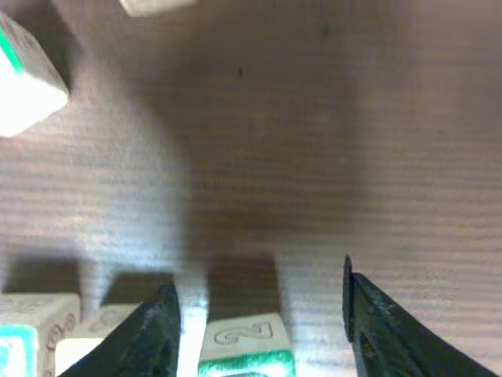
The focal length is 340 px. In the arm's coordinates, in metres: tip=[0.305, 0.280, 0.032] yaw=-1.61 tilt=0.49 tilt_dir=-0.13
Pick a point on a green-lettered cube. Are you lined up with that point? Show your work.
Green-lettered cube: at (245, 351)
Going straight down, the gripper lands at: (250, 282)
Error right in the picture: about -0.002 m
Error up in the picture: about -0.018 m
Picture right, in the arm's axes = (cos(yaw), sin(yaw)) = (cos(-1.61), sin(-1.61)) = (-0.039, -0.999)
Picture up, in the arm's axes = (-sin(yaw), cos(yaw)) = (0.999, -0.039)
Move = error right * picture right + error up * picture up = -0.002 * (-0.039, -0.999) + (-0.018) * (0.999, -0.039) = (-0.018, 0.003) m
New position = tip + move = (0.305, 0.280) + (-0.018, 0.003) = (0.287, 0.283) m
Distance to move = sqrt((-0.018)^2 + 0.003^2) = 0.018 m
Lined up (within 0.02 m)? 0.018 < 0.02, so yes
